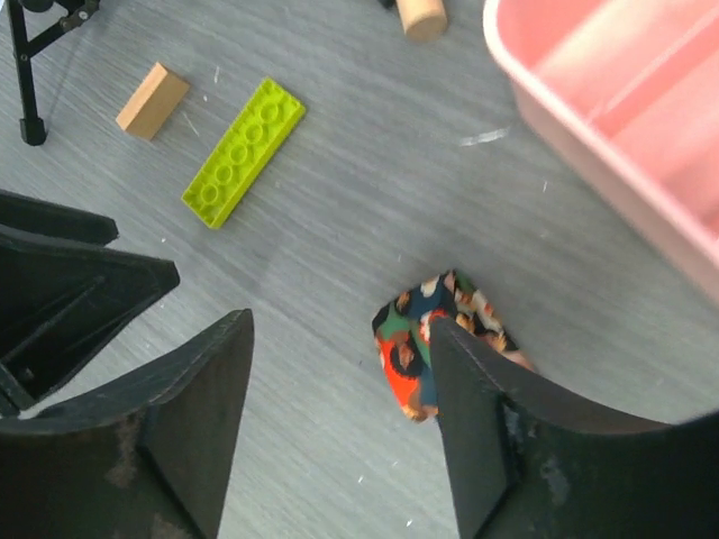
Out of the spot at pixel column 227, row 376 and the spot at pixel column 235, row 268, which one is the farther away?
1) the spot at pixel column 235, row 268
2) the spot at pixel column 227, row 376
1) the spot at pixel column 235, row 268
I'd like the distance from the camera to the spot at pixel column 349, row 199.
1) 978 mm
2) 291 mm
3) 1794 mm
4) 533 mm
2) 291 mm
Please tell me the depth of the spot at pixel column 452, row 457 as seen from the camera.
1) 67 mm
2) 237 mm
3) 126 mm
3) 126 mm
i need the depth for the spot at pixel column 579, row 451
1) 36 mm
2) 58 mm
2) 58 mm
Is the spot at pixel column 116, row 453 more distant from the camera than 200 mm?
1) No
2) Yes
1) No
